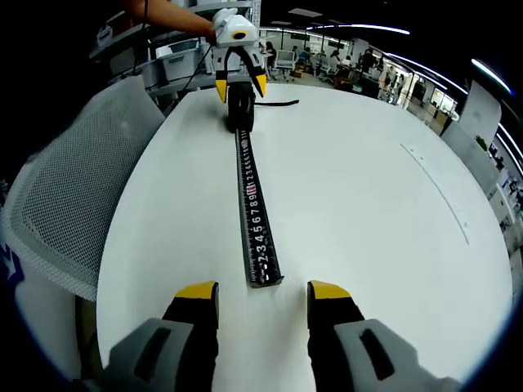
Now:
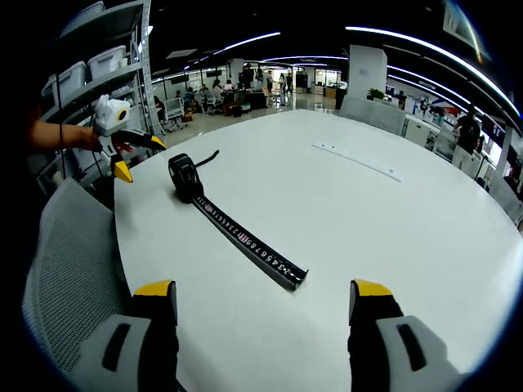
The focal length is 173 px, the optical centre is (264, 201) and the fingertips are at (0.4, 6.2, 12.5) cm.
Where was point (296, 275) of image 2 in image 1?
[269, 276]
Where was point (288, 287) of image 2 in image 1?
[250, 282]
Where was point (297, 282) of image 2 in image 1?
[261, 285]
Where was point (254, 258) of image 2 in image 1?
[243, 221]
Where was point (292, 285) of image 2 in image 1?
[253, 283]
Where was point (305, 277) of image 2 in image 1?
[275, 282]
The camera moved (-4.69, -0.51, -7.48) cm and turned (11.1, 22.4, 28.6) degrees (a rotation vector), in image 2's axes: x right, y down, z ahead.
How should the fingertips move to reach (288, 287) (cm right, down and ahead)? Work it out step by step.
Same point in image 1: (250, 282)
Lens distortion: too large to triangulate
Estimated depth ≈ 18.8 cm
Right of the camera ≈ 2.9 cm
Down from the camera ≈ 10.3 cm
Offset = (right, down, depth) − fingertips = (2.9, 10.3, 18.8) − (0.4, 6.2, 12.5) = (2.5, 4.1, 6.3) cm
Between the fingers? no
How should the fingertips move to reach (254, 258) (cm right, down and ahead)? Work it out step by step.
Same point in image 1: (243, 221)
Lens distortion: small
Without the rotation = (243, 221) rotated by (-11.1, -22.4, -28.6) degrees = (191, 288)
Parallax in x = 191 − 254 = -63 px
Pixels from centre = 191 − 264 = -73 px
Depth = (focal length × move right − pixels from centre × move ahead) / parallax = (173 × (-4.69) − (-73) × (-7.48)) / (-63) = (-811.37 − 546.04) / (-63) = -1357.41 / (-63) = 21.5 cm
Right of the camera ≈ -1.3 cm
Down from the camera ≈ 7.3 cm
Offset = (right, down, depth) − fingertips = (-1.3, 7.3, 21.5) − (0.4, 6.2, 12.5) = (-1.7, 1.1, 9.0) cm
Between the fingers? no
